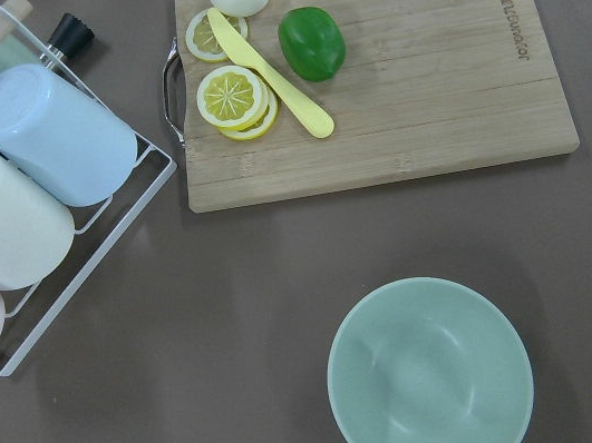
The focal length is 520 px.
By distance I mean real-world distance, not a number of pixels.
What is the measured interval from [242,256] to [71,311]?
0.149 metres

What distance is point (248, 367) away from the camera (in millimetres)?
412

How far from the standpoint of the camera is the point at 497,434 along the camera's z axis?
35.3 centimetres

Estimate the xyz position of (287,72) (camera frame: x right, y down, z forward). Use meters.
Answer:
(-0.008, -0.133, 0.462)

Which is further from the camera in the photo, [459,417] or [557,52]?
[557,52]

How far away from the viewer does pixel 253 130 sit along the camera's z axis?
17.31 inches

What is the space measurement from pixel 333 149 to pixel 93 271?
0.751ft

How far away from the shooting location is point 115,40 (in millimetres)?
507

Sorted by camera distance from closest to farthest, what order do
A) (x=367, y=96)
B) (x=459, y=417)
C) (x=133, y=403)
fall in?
(x=459, y=417), (x=133, y=403), (x=367, y=96)

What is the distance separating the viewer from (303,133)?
0.442 m

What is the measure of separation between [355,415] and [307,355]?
6.4 cm

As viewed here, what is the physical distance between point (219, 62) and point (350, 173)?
6.38 inches

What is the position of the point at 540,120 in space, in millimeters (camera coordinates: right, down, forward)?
(202, -84, 423)

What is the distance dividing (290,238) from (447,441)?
19.4 cm

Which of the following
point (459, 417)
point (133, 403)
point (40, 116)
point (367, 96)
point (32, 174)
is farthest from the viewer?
point (367, 96)

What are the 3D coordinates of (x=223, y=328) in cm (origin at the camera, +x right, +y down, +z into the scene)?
(-5.8, 8.7, 42.2)

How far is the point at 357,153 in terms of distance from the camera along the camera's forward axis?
1.417ft

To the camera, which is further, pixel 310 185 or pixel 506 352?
pixel 310 185

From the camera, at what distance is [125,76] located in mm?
495

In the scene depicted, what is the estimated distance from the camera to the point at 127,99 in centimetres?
48.8

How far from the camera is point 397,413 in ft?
1.291

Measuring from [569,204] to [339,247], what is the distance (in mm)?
191

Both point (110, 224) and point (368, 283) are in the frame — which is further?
point (110, 224)
